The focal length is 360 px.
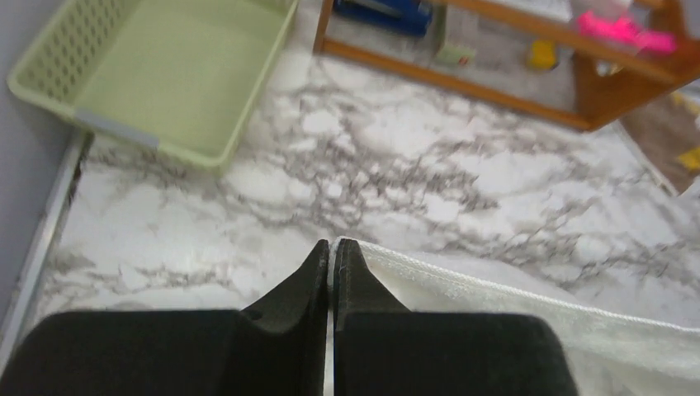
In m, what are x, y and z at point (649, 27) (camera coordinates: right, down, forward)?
(0.446, -0.264, 0.534)

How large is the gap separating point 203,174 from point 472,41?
0.439 m

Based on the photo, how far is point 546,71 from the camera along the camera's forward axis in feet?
2.107

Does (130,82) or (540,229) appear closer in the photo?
(130,82)

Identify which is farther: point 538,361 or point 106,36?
point 106,36

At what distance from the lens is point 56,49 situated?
1.208 feet

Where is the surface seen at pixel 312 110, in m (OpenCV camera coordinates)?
(-0.057, -0.129, 0.500)

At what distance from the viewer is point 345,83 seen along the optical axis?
1.724 feet

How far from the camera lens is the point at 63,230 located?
385 millimetres

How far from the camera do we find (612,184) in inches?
24.20

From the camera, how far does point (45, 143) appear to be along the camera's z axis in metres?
0.392

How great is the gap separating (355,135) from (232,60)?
19.6 centimetres

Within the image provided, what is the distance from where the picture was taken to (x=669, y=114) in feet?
2.156

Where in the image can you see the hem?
(495, 289)

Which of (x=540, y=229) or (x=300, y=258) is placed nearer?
(x=300, y=258)

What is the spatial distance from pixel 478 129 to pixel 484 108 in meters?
0.044

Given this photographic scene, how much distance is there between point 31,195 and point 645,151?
92.2 centimetres

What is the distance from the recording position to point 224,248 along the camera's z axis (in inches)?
16.63
